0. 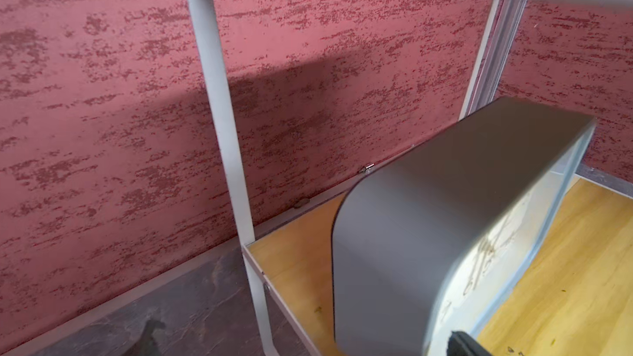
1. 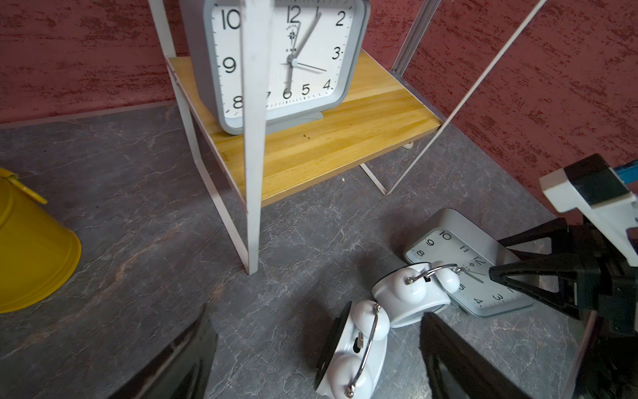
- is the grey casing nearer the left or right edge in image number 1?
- Left.
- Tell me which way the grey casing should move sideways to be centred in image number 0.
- Left.
